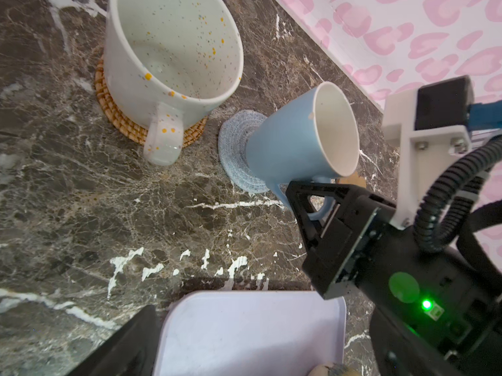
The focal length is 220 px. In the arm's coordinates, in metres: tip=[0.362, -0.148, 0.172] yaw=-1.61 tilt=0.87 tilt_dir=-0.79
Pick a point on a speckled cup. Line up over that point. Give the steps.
Speckled cup: pixel (174, 54)
Going straight down, the gripper lands at: (156, 264)
Offset right in the picture ≈ 0.000 m
Offset up in the picture ≈ 0.191 m
Picture right, in the arm's axes = (cos(yaw), sin(yaw)) = (cos(-1.61), sin(-1.61)) = (-0.039, -0.999)
Picture up, in the arm's axes = (-sin(yaw), cos(yaw)) = (0.999, -0.039)
Move = offset right · picture right + offset up · picture up = 0.000 · (-0.039, -0.999) + 0.191 · (0.999, -0.039) = (0.191, -0.007) m
Goal = tip + move = (0.362, -0.148) + (0.191, -0.007) = (0.553, -0.155) m
Distance to move = √(0.191² + (-0.007)²) = 0.191 m
Lined up already (within 0.02 m)? 0.191 ≥ 0.02, so no
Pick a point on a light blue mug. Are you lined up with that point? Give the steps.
Light blue mug: pixel (302, 145)
Going straight down, the gripper lands at: (156, 264)
Offset right in the picture ≈ 0.080 m
Offset up in the picture ≈ 0.099 m
Picture right, in the arm's axes = (cos(yaw), sin(yaw)) = (cos(-1.61), sin(-1.61)) = (-0.039, -0.999)
Picture up, in the arm's axes = (-sin(yaw), cos(yaw)) = (0.999, -0.039)
Move = offset right · picture right + offset up · picture up = 0.080 · (-0.039, -0.999) + 0.099 · (0.999, -0.039) = (0.096, -0.084) m
Goal = tip + move = (0.362, -0.148) + (0.096, -0.084) = (0.458, -0.232) m
Distance to move = √(0.096² + (-0.084)²) = 0.128 m
Lined up (within 0.02 m)? 0.128 ≥ 0.02, so no
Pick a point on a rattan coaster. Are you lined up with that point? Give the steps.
Rattan coaster: pixel (126, 126)
Going straight down, the gripper lands at: (156, 264)
Offset right in the picture ≈ -0.034 m
Offset up in the picture ≈ 0.122 m
Picture right, in the arm's axes = (cos(yaw), sin(yaw)) = (cos(-1.61), sin(-1.61)) = (-0.039, -0.999)
Picture up, in the arm's axes = (-sin(yaw), cos(yaw)) = (0.999, -0.039)
Move = offset right · picture right + offset up · picture up = -0.034 · (-0.039, -0.999) + 0.122 · (0.999, -0.039) = (0.123, 0.029) m
Goal = tip + move = (0.362, -0.148) + (0.123, 0.029) = (0.485, -0.119) m
Distance to move = √(0.123² + 0.029²) = 0.126 m
Lined up (within 0.02 m)? 0.126 ≥ 0.02, so no
